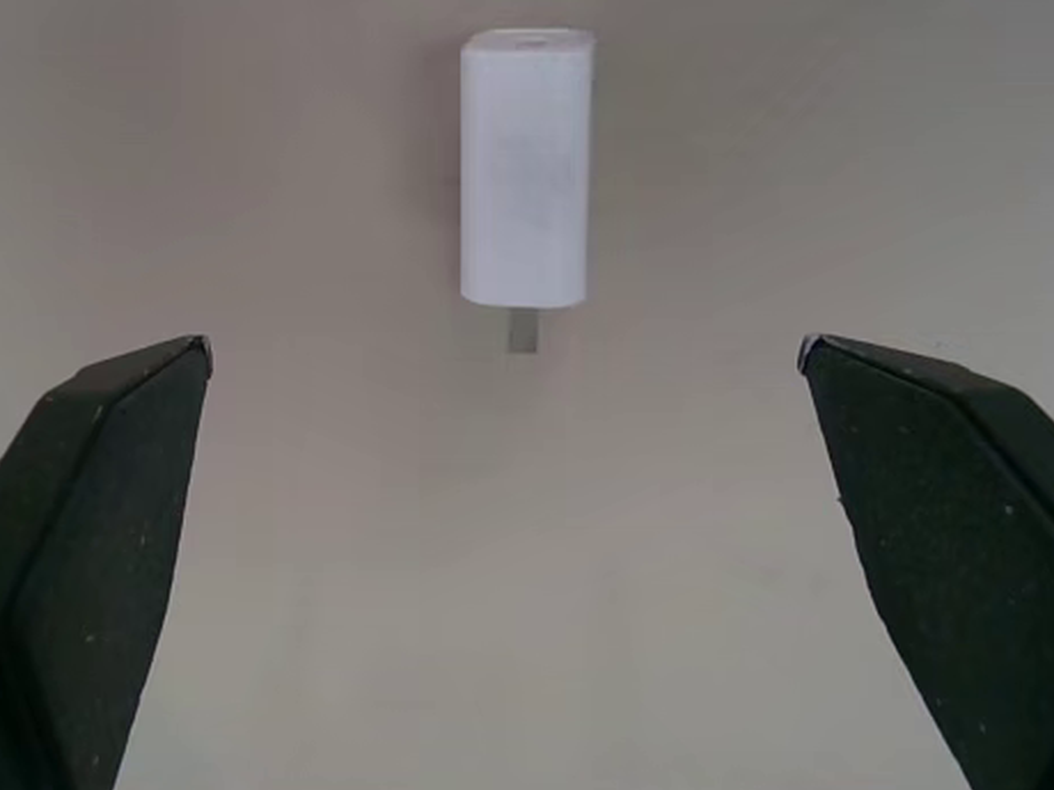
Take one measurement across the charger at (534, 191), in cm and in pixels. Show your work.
Actual size ≈ 2.3 cm
Endpoints: (461, 191), (587, 191)
Size in the image = 587 - 461 = 126 px
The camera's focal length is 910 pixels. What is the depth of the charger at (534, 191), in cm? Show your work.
Distance = focal length * actual size / size in the image = 910 * 2.3 / 126 = 16.6 cm
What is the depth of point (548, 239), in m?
0.168
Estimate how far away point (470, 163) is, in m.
0.168
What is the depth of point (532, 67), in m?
0.157
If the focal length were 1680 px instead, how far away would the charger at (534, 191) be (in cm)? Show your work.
Distance = focal length * actual size / size in the image = 1680 * 2.3 / 126 = 30.7 cm
